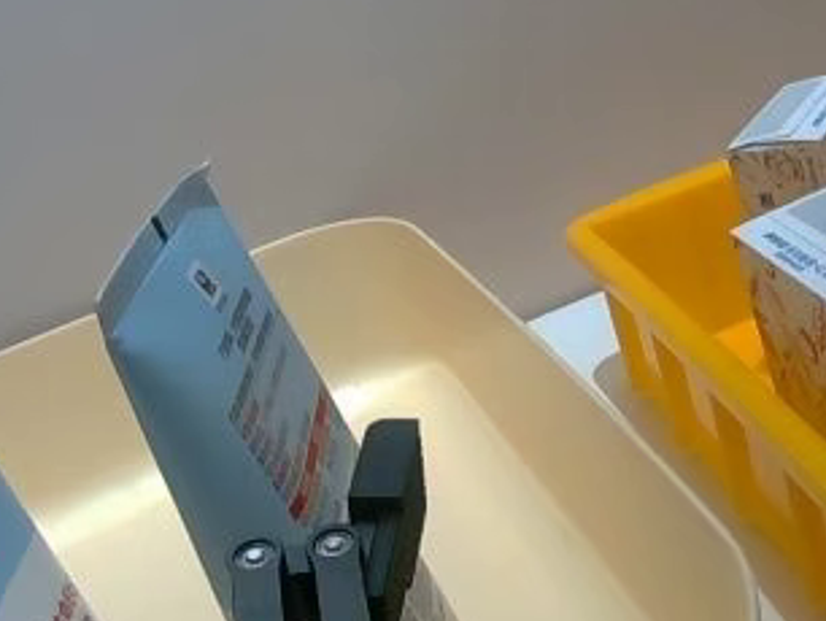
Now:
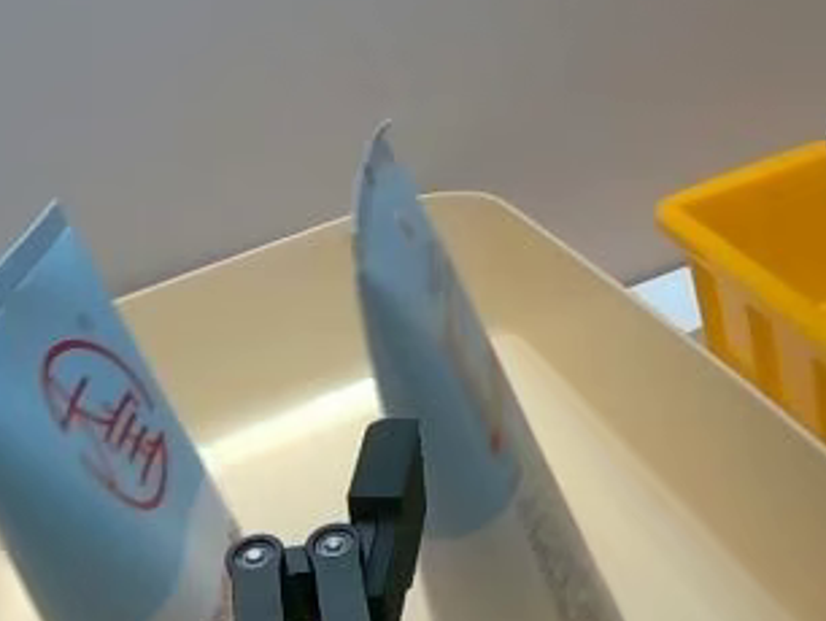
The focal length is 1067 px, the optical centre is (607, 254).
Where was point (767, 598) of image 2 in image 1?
out of view
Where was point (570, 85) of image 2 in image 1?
[488, 106]
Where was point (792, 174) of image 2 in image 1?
[708, 190]
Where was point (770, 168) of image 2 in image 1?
[686, 185]
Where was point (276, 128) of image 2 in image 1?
[183, 162]
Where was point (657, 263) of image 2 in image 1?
[590, 283]
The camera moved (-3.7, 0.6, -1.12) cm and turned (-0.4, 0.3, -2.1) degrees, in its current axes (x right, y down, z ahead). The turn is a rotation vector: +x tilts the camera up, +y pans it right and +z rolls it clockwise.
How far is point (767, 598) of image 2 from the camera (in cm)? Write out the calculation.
Match in image 1: out of view, so can't triangulate
Depth ≈ 30.9 cm
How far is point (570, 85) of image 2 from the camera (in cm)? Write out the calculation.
Match in image 1: (488, 106)
Lens distortion: small
Without the rotation = (488, 106) rotated by (0.4, -0.3, 2.1) degrees = (488, 94)
Shift in x = 488 − 570 = -82 px
Pixels from centre = 488 − 607 = -119 px
Depth = (focal length × move right − pixels from centre × move ahead) / shift = (1067 × (-3.7) − (-119) × (-1.12)) / (-82) = (-3947.9 − 133.28) / (-82) = -4081.18 / (-82) = 49.8 cm
